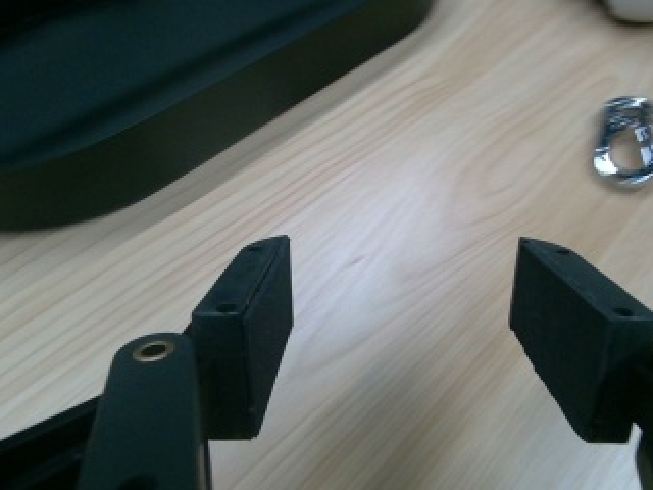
The clip at pixel column 629, row 148 — depth? Use centimeters. Answer in a sentence.
The range from the camera to the clip at pixel column 629, row 148 is 17.5 cm.
The surface at column 486, row 70 — depth? Use centimeters. Answer in a sentence.
The range from the camera to the surface at column 486, row 70 is 21.0 cm.
The surface at column 98, row 172 — depth? Use centimeters. Answer in a sentence.
The range from the camera to the surface at column 98, row 172 is 15.8 cm.
